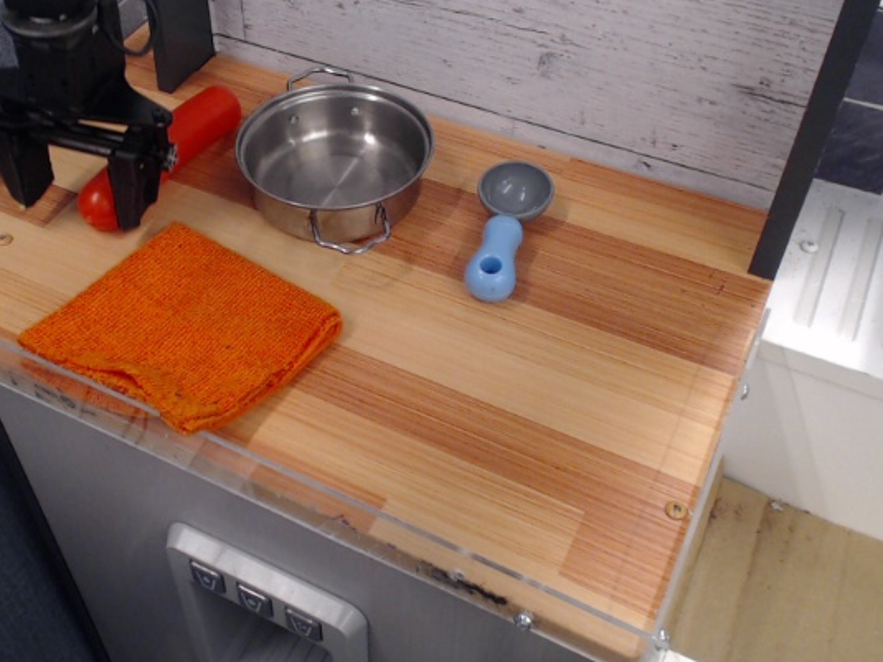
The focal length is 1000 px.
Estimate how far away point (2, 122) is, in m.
0.470
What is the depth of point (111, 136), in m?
0.470
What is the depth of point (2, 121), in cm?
47.0
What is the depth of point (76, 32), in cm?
42.0
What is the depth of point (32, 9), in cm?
41.6
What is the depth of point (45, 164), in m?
0.510
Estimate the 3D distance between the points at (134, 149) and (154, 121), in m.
0.018
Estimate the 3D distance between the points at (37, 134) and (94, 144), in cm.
3.0
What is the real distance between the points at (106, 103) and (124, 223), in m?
0.062
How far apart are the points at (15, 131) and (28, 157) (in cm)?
2.1
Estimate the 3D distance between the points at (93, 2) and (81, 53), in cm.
2.2
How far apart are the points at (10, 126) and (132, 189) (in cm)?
6.5
